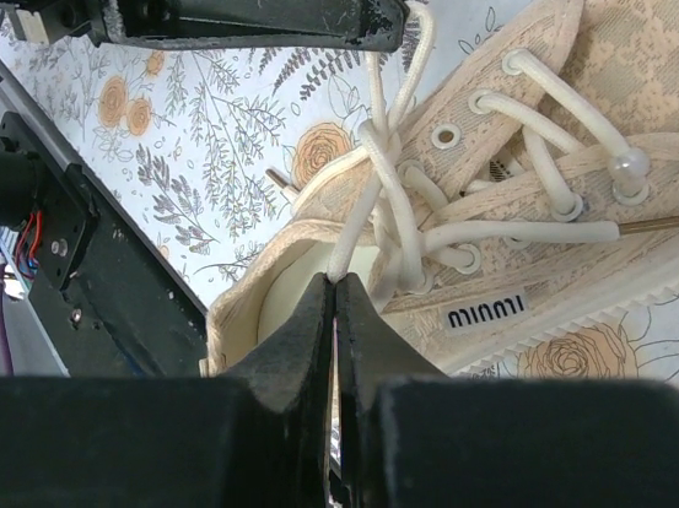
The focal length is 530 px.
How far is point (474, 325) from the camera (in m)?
0.16
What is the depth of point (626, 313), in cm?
18.4
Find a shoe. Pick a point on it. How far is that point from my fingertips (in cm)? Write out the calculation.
Where the fingertips would meet: at (336, 285), depth ≈ 14.9 cm
Shoe: at (650, 103), depth ≈ 15.6 cm
Ahead = object depth - fingertip depth = 15.6 - 14.9 = 0.7 cm
Right of the fingertips ≈ 9.3 cm
Down from the fingertips ≈ -5.3 cm
Distance = √(ahead² + right² + down²) = √(0.7² + 9.3² + (-5.3)²) = 10.7 cm
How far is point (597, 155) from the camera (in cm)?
14.2
